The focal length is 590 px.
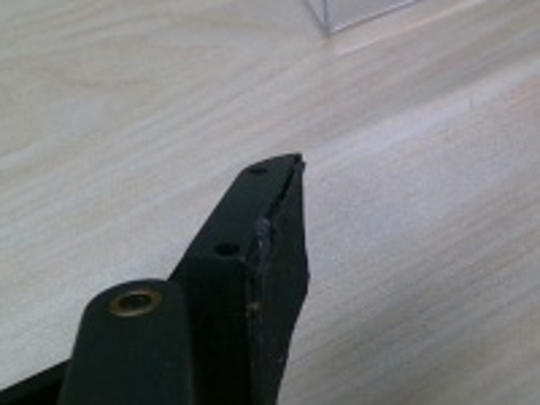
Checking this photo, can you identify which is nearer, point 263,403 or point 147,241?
point 263,403

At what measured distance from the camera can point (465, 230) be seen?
138 millimetres

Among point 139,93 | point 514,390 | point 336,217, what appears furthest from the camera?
point 139,93

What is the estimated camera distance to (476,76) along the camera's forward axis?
158 mm

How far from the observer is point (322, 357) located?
131mm

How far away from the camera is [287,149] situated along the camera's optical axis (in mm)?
157

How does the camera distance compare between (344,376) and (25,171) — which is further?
(25,171)

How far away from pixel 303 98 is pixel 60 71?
70 millimetres

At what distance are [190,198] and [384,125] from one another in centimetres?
5.4

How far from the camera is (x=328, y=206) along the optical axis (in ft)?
0.483

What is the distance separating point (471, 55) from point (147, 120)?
93mm

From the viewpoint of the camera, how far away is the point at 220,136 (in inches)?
6.36

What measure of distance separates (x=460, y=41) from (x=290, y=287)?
4.29 inches

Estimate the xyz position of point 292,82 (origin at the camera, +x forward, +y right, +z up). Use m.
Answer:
(0.166, 0.007, 0.034)

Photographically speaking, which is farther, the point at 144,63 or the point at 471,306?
the point at 144,63

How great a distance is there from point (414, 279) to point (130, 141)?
8.3cm

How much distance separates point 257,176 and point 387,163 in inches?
2.50

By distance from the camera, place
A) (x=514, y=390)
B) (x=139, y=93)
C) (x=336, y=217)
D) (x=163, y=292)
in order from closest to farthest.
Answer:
(x=163, y=292) → (x=514, y=390) → (x=336, y=217) → (x=139, y=93)

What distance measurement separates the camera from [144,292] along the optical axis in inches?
2.96

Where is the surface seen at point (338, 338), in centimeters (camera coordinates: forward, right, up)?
(13.2, 1.6, -3.0)

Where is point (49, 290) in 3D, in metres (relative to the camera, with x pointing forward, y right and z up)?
(0.149, -0.049, -0.020)

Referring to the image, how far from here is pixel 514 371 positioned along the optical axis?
12.1 centimetres

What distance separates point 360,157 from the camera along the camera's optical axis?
152 millimetres
